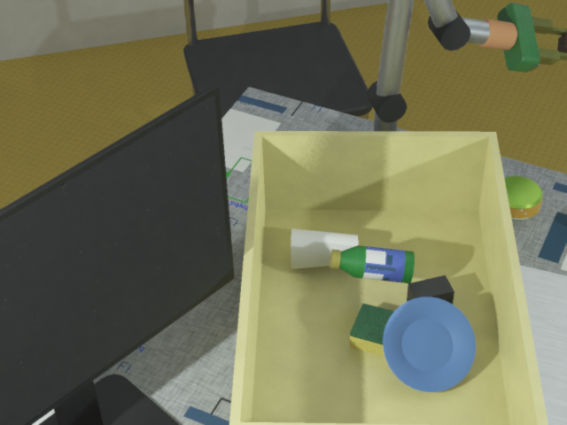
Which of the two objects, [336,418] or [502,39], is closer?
[336,418]

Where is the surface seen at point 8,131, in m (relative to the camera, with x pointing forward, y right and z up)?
(3.422, -0.883, 0.260)

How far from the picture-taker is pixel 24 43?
12.102 feet

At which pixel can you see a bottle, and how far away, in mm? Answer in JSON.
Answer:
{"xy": [375, 263], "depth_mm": 1655}

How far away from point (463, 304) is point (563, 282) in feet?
0.57

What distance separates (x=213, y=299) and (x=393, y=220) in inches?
13.94

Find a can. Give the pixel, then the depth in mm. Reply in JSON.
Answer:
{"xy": [523, 197], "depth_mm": 1841}

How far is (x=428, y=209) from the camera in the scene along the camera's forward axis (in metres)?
1.87

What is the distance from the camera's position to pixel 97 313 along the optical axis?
1.38 metres

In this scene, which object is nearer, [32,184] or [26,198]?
[26,198]

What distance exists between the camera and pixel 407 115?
3.44 metres

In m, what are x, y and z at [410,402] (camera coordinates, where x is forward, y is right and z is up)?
(1.570, 0.187, -0.280)

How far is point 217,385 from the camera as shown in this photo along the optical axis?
160.5 centimetres

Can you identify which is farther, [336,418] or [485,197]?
[485,197]

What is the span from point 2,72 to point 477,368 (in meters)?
2.51

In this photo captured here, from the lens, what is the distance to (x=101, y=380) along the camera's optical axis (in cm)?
160.4

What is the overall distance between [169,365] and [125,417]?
0.387 feet

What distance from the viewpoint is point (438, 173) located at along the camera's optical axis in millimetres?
1811

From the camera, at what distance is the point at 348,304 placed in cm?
171.4
